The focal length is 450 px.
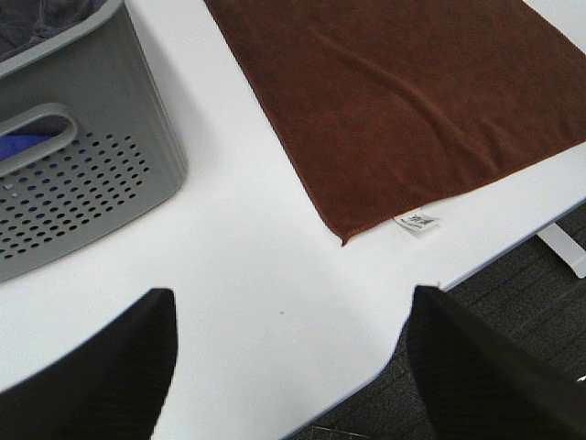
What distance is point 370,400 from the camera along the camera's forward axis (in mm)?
1044

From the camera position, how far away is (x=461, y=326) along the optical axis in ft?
0.31

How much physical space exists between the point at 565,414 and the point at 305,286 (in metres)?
0.31

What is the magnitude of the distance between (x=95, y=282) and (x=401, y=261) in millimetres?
256

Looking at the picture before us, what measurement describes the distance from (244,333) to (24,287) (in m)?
0.20

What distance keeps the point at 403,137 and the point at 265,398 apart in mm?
265

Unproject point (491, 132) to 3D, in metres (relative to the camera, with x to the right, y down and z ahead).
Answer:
(0.191, -0.064, 0.435)

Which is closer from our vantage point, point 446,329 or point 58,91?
point 446,329

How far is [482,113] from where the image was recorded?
1.467 feet

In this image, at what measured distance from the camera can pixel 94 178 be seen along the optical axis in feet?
1.12

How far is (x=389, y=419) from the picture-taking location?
102.2 cm

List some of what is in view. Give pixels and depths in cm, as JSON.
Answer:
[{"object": "towel", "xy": [412, 102], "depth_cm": 46.1}]

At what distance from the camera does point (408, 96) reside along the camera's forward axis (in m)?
0.47

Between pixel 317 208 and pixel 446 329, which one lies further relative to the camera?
pixel 317 208

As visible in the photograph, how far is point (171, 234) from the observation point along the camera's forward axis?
40.3 cm

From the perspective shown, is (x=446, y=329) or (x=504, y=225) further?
(x=504, y=225)

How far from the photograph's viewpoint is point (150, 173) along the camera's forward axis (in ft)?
1.23

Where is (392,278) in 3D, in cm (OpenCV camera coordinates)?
(8.2, 6.3, 36.6)
